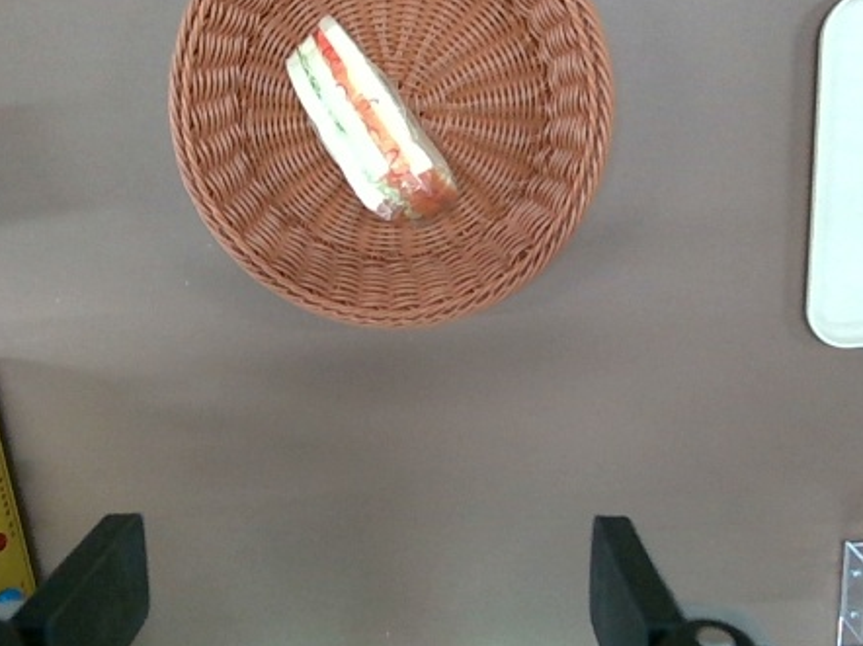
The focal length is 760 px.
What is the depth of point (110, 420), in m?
0.62
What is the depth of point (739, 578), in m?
0.65
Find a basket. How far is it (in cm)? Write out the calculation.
Pixel: (250, 22)
Edge pixels: (168, 99), (612, 99)
Span in pixels = 612 - 168 = 444 px
Physical span ≈ 29.2 cm
Depth = focal length × physical span / span in pixels = 760 × 29.2 / 444 = 50.0 cm
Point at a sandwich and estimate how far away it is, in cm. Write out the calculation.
Pixel: (368, 120)
Edge pixels: (330, 152), (400, 102)
Span in pixels = √((400 - 330)² + (152 - 102)²) = 86 px
Physical span ≈ 5.3 cm
Depth = focal length × physical span / span in pixels = 760 × 5.3 / 86 = 46.8 cm
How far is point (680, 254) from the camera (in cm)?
57.9
